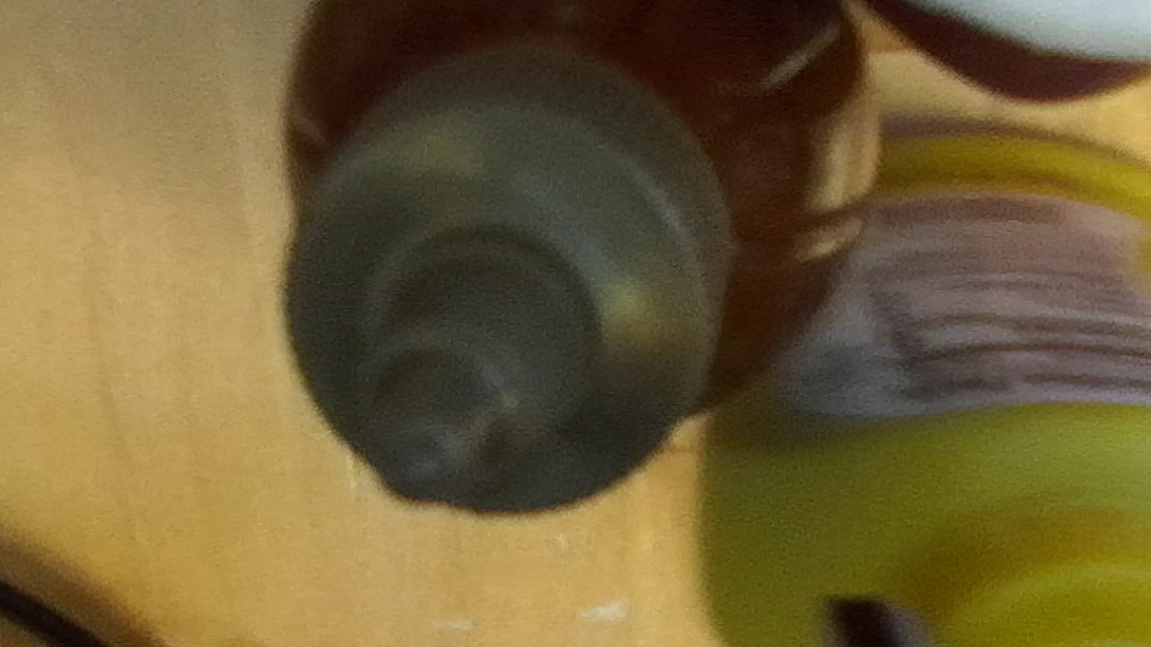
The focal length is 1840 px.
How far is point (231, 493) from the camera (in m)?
0.31
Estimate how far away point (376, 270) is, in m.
0.12
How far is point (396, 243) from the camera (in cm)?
12.5
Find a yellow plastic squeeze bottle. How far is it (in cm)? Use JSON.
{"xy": [1029, 452], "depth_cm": 16.5}
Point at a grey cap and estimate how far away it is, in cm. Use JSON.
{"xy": [516, 229], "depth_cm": 12.3}
